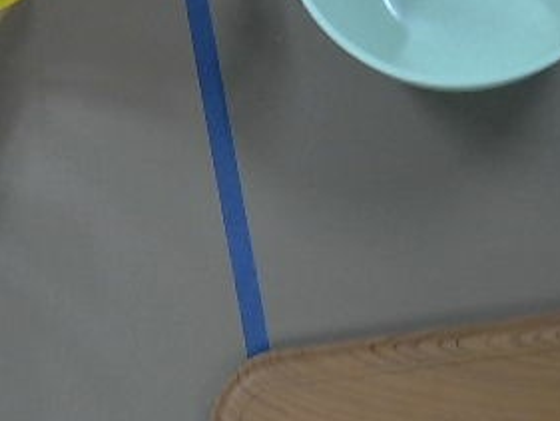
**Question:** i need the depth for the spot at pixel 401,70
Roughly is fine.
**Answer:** 34 centimeters.

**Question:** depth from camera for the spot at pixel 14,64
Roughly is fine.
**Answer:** 43 centimeters.

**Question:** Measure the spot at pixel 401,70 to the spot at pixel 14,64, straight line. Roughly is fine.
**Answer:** 19 centimeters.

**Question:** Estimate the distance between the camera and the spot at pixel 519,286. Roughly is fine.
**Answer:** 37 centimeters.

